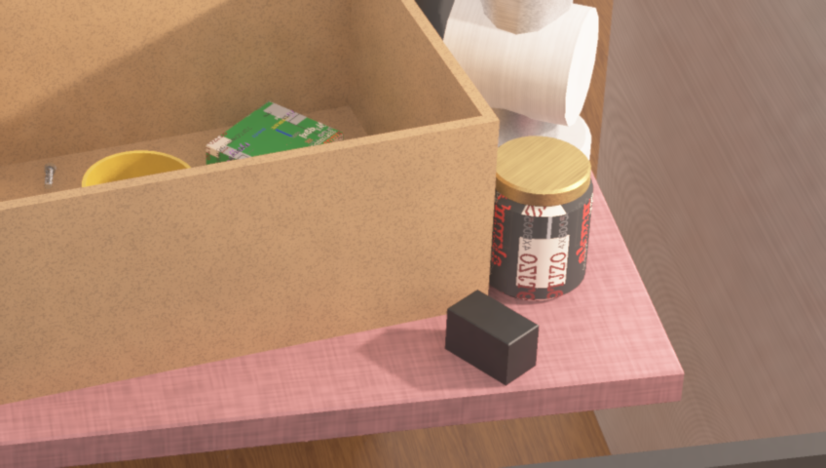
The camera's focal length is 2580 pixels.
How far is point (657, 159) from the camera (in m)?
2.948
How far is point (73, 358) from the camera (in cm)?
185.8
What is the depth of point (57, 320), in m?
1.833
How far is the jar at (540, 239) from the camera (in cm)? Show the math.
Physical size ≈ 12.6 cm
Edge pixels: (536, 301), (547, 136)
Size in pixels = sqrt((547 - 536)^2 + (301 - 136)^2) = 165 px
Depth = focal length * physical size / size in pixels = 2580 * 12.6 / 165 = 197.0 cm
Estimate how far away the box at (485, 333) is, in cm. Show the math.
Physical size ≈ 7.6 cm
Edge pixels: (447, 310), (535, 363)
Size in pixels = sqrt((535 - 447)^2 + (363 - 310)^2) = 103 px
Depth = focal length * physical size / size in pixels = 2580 * 7.6 / 103 = 190.4 cm
